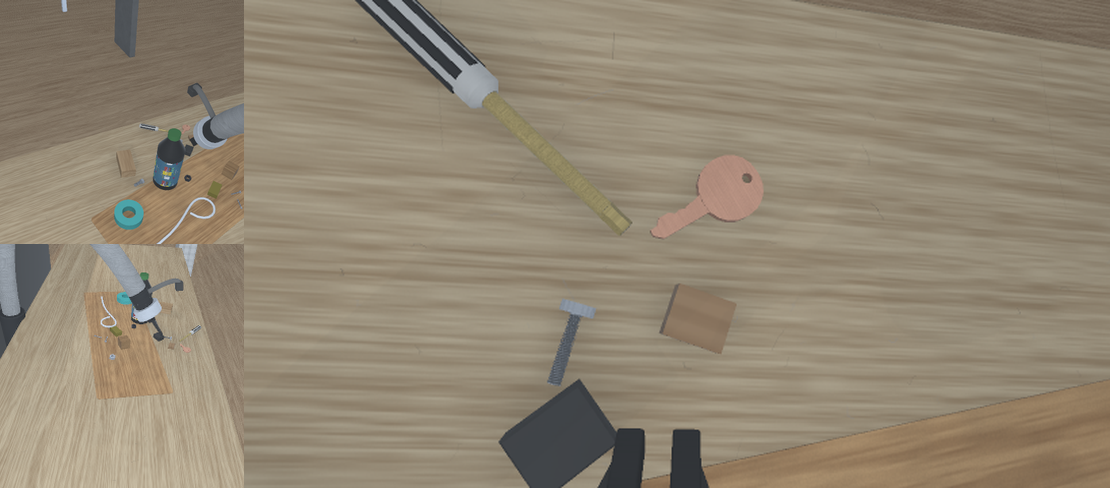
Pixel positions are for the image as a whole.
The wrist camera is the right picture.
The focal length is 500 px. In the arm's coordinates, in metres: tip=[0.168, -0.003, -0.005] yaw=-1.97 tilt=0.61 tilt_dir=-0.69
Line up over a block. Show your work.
Block: pixel (559, 438)
Spot straight below the gripper: (646, 415)
Error right in the picture ≈ -0.028 m
Error up in the picture ≈ -0.003 m
Picture right, in the arm's axes = (cos(yaw), sin(yaw)) = (cos(-1.97), sin(-1.97)) = (-0.389, -0.921)
Picture up, in the arm's axes = (-sin(yaw), cos(yaw)) = (0.921, -0.389)
Move = error right * picture right + error up * picture up = -0.028 * (-0.389, -0.921) + (-0.003) * (0.921, -0.389) = (0.008, 0.027) m
New position = tip + move = (0.168, -0.003) + (0.008, 0.027) = (0.176, 0.024) m
Distance to move = sqrt(0.008^2 + 0.027^2) = 0.028 m
Lined up before moving (within 0.02 m)? 0.028 >= 0.02, so no
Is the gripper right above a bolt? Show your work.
Bolt: pixel (567, 338)
Spot straight below the gripper: (646, 415)
Error right in the picture ≈ -0.028 m
Error up in the picture ≈ 0.027 m
Picture right, in the arm's axes = (cos(yaw), sin(yaw)) = (cos(-1.97), sin(-1.97)) = (-0.389, -0.921)
Picture up, in the arm's axes = (-sin(yaw), cos(yaw)) = (0.921, -0.389)
Move = error right * picture right + error up * picture up = -0.028 * (-0.389, -0.921) + 0.027 * (0.921, -0.389) = (0.036, 0.015) m
New position = tip + move = (0.168, -0.003) + (0.036, 0.015) = (0.204, 0.012) m
Distance to move = sqrt(0.036^2 + 0.015^2) = 0.039 m
Lined up (within 0.02 m)? 0.039 >= 0.02, so no
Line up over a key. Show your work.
Key: pixel (718, 195)
Spot straight below the gripper: (646, 415)
Error right in the picture ≈ 0.026 m
Error up in the picture ≈ 0.080 m
Picture right, in the arm's axes = (cos(yaw), sin(yaw)) = (cos(-1.97), sin(-1.97)) = (-0.389, -0.921)
Picture up, in the arm's axes = (-sin(yaw), cos(yaw)) = (0.921, -0.389)
Move = error right * picture right + error up * picture up = 0.026 * (-0.389, -0.921) + 0.080 * (0.921, -0.389) = (0.064, -0.055) m
New position = tip + move = (0.168, -0.003) + (0.064, -0.055) = (0.232, -0.058) m
Distance to move = sqrt(0.064^2 + (-0.055)^2) = 0.084 m
Lined up before moving (within 0.02 m)? 0.084 >= 0.02, so no
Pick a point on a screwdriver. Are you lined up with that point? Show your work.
Screwdriver: pixel (481, 92)
Spot straight below the gripper: (646, 415)
Error right in the picture ≈ -0.059 m
Error up in the picture ≈ 0.110 m
Picture right, in the arm's axes = (cos(yaw), sin(yaw)) = (cos(-1.97), sin(-1.97)) = (-0.389, -0.921)
Picture up, in the arm's axes = (-sin(yaw), cos(yaw)) = (0.921, -0.389)
Move = error right * picture right + error up * picture up = -0.059 * (-0.389, -0.921) + 0.110 * (0.921, -0.389) = (0.124, 0.012) m
New position = tip + move = (0.168, -0.003) + (0.124, 0.012) = (0.292, 0.009) m
Distance to move = sqrt(0.124^2 + 0.012^2) = 0.125 m
Lined up (within 0.02 m)? 0.125 >= 0.02, so no
